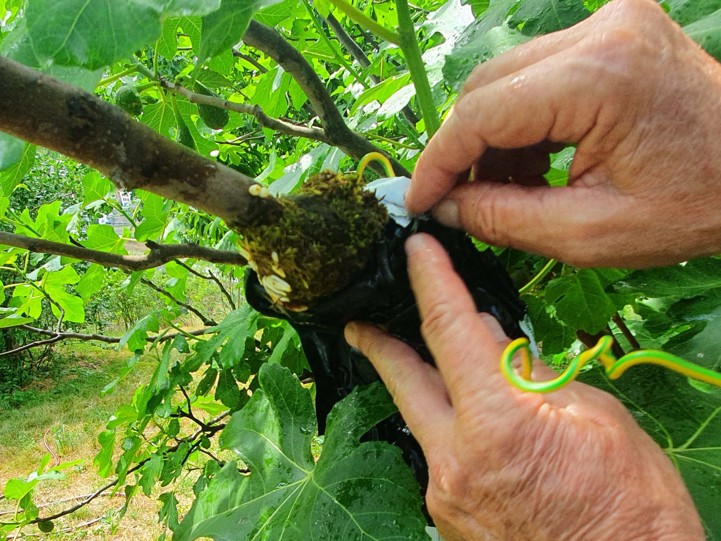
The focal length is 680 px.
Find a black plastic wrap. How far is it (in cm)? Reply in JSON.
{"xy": [391, 315], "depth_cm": 28.8}
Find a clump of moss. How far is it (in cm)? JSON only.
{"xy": [315, 240], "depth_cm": 26.1}
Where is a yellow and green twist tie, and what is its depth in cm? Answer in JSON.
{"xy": [613, 368], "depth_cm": 24.6}
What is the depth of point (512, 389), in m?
0.24
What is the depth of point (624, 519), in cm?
23.0
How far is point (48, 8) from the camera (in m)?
0.18
